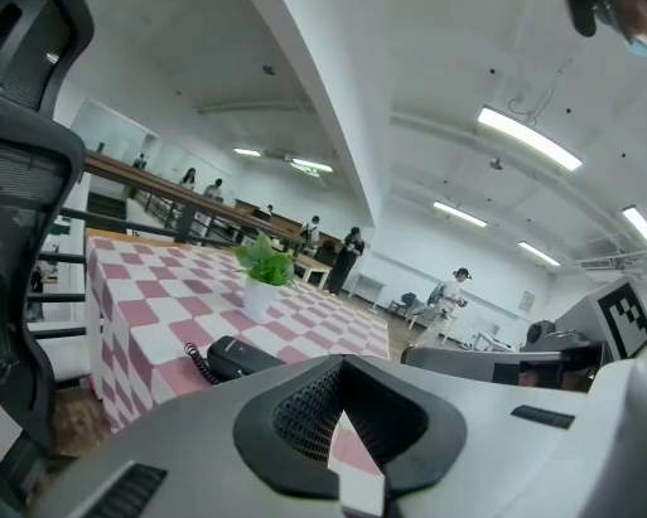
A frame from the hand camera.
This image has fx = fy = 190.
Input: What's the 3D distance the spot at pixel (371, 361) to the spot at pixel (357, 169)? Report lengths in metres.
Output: Approximately 2.69 meters
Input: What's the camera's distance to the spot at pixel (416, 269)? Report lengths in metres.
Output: Approximately 4.61 meters
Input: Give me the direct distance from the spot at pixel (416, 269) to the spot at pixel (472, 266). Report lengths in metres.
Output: Approximately 1.53 meters
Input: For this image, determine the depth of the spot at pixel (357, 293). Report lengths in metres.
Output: Approximately 5.10 meters
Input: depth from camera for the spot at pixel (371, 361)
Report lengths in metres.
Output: Approximately 0.10 meters
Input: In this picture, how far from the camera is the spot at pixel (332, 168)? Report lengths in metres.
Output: Approximately 4.48 meters
